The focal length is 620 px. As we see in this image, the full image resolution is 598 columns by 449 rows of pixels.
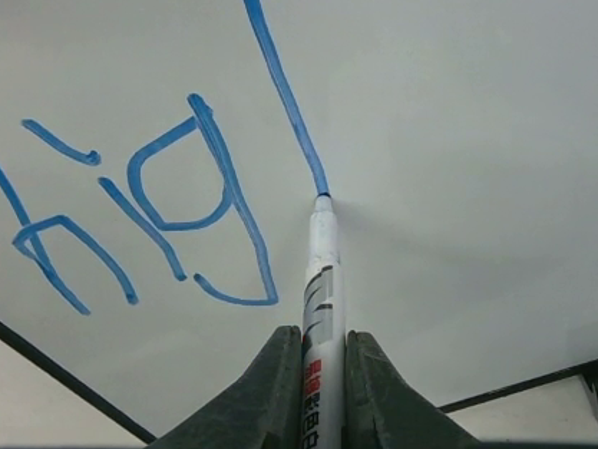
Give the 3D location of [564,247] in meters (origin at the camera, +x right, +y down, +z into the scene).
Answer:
(0.088, 0.008, 0.200)

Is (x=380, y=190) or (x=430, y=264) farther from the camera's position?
(x=430, y=264)

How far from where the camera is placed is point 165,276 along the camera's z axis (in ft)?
0.641

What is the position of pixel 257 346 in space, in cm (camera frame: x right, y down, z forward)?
(-1.5, 4.4, 22.4)

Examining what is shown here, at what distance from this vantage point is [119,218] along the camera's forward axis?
0.585ft

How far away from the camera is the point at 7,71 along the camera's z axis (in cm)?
14.7

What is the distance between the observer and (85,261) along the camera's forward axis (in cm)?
18.9

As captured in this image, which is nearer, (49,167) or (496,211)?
(49,167)

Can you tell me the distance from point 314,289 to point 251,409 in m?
0.060

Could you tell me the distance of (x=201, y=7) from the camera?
14.0 centimetres

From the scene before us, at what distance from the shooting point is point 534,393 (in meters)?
0.271

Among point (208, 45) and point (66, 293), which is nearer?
point (208, 45)

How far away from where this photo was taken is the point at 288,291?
205 millimetres

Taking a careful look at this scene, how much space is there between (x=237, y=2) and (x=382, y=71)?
3.8cm

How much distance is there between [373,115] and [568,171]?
63mm

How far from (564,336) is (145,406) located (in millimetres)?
166

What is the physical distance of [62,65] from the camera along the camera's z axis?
0.147 m

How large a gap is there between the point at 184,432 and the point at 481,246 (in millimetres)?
137

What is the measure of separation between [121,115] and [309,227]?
0.056 metres

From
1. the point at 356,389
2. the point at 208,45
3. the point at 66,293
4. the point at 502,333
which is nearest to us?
the point at 356,389

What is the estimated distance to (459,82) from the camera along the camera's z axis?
0.156 meters

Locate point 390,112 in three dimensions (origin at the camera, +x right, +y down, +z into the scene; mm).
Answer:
(24, -28, 161)

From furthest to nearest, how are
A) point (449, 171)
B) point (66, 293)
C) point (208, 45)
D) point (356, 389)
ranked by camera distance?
point (66, 293)
point (449, 171)
point (208, 45)
point (356, 389)
